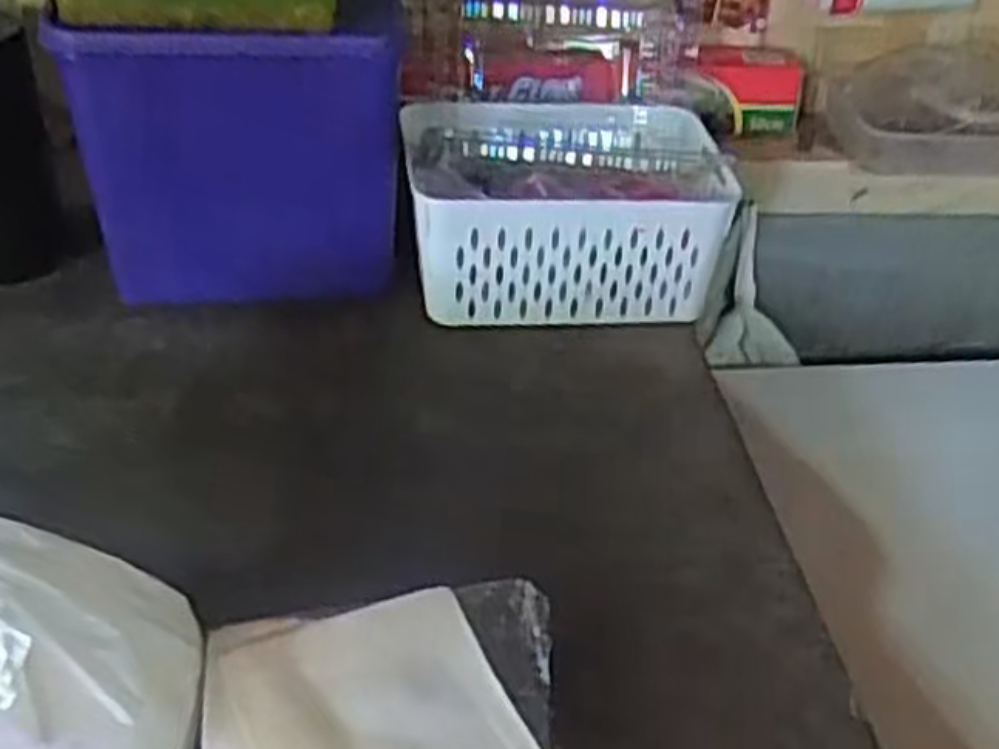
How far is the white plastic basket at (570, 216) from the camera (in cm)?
76.4
